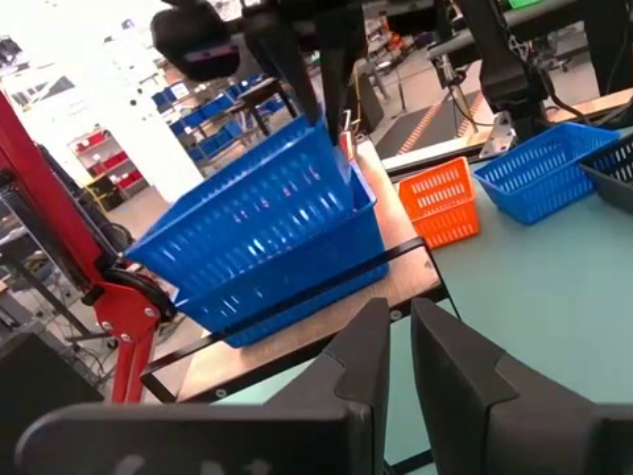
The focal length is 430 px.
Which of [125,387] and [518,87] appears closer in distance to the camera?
[125,387]

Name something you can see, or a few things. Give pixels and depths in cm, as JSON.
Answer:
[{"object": "blue basket", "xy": [298, 283], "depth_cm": 27.1}]

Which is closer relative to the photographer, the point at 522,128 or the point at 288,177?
the point at 288,177

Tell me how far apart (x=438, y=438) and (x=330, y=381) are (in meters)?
0.030

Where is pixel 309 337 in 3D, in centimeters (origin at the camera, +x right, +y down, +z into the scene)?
(-0.4, 6.2, 27.0)

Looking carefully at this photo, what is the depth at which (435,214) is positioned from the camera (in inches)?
21.14

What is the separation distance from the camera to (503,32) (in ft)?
1.835

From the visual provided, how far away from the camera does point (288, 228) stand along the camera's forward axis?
0.858 feet

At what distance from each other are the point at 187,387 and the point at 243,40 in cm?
23.2

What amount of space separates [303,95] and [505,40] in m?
0.434

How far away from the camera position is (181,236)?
0.260 m

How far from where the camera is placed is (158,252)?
0.865ft

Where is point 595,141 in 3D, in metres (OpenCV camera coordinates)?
(0.352, -0.121, 0.504)

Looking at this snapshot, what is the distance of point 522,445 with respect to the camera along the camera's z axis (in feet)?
0.151

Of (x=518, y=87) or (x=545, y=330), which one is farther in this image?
(x=518, y=87)

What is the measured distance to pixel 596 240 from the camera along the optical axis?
418 mm

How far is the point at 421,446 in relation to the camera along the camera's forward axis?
0.338m

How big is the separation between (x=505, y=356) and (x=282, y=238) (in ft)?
0.661
